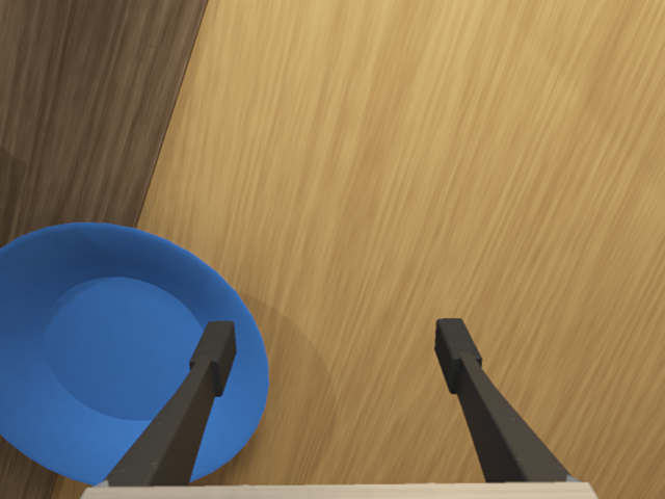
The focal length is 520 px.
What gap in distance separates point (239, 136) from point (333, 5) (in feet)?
0.252

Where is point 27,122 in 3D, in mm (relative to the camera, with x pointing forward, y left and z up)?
(258, 153, 64)

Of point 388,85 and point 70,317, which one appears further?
point 70,317

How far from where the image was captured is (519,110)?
0.255m

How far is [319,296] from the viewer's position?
293 millimetres

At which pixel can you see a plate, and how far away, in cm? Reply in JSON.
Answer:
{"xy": [114, 346], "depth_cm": 29.8}

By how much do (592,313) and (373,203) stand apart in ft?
0.465

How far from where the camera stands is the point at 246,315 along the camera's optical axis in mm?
269

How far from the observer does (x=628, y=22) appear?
0.789 feet

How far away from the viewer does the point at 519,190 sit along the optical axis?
10.60 inches

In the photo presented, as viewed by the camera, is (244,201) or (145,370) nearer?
(244,201)

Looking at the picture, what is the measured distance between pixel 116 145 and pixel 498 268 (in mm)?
212

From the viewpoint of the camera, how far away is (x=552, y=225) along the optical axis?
0.276 meters

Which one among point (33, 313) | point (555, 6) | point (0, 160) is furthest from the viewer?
point (33, 313)

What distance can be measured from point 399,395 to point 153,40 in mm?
237

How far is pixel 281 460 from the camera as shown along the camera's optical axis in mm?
334

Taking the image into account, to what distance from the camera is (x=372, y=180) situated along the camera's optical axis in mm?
269

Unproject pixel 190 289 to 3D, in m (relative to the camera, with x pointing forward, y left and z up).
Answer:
(0.278, 0.076, -0.022)
